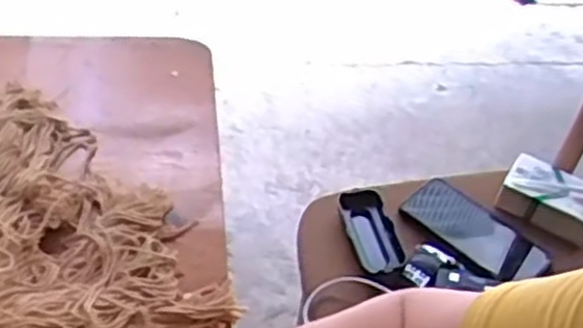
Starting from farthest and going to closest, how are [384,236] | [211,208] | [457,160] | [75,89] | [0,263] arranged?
[457,160] → [384,236] → [75,89] → [211,208] → [0,263]

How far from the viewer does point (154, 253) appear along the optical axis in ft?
1.608

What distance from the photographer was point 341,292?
832 mm

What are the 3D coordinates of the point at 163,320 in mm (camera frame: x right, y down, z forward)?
(-75, 91, 463)

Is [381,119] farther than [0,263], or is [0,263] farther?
[381,119]

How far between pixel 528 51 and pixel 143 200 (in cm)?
144.4

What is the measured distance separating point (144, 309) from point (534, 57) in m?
1.499

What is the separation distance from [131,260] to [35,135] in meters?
0.123

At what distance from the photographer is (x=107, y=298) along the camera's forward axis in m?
0.464

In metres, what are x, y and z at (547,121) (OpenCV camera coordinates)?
(0.517, -0.085, 1.614)

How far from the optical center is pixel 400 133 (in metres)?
1.578

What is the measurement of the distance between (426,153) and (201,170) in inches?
41.68

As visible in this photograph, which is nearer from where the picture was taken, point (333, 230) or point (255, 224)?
point (333, 230)

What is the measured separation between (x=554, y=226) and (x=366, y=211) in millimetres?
213

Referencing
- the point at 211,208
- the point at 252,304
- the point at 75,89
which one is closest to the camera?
the point at 211,208

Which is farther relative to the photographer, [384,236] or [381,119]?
[381,119]

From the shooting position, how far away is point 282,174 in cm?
145.2

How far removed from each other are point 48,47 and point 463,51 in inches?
95.66

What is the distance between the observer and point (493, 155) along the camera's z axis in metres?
1.579

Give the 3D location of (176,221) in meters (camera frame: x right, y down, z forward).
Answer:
(-0.075, 0.038, 0.519)

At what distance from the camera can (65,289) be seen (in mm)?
456

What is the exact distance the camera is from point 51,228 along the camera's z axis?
0.500 metres

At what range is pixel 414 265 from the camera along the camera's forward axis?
86.5cm
